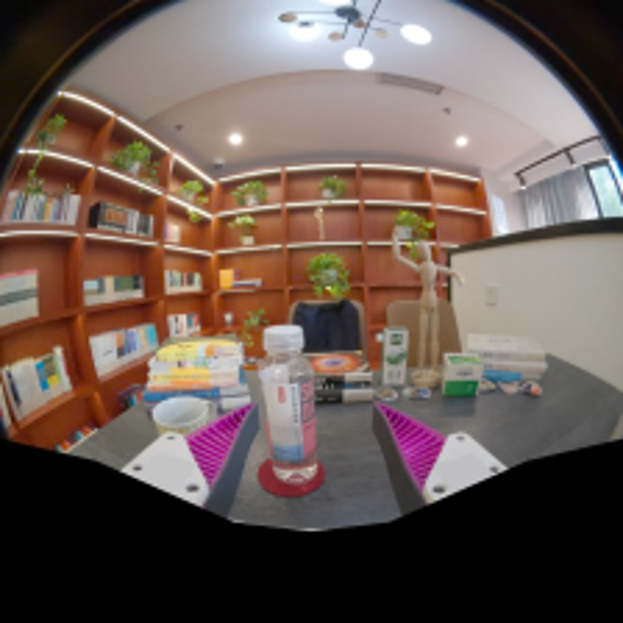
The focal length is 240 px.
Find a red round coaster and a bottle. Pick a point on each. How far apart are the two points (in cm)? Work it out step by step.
Red round coaster: at (268, 476), depth ~ 24.6 cm
Bottle: at (287, 376), depth ~ 20.7 cm
Offset across the image ~ 15.3 cm
Depth offset = 24.6 - 20.7 = 3.9 cm
Total distance = sqrt(offset across the image**2 + depth offset**2) = sqrt(15.3**2 + 3.9**2) = 15.8 cm
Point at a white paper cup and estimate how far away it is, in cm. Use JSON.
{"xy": [184, 413], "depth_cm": 27.8}
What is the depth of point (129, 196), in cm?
132.8
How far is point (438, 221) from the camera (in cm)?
233.5
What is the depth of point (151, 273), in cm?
163.1
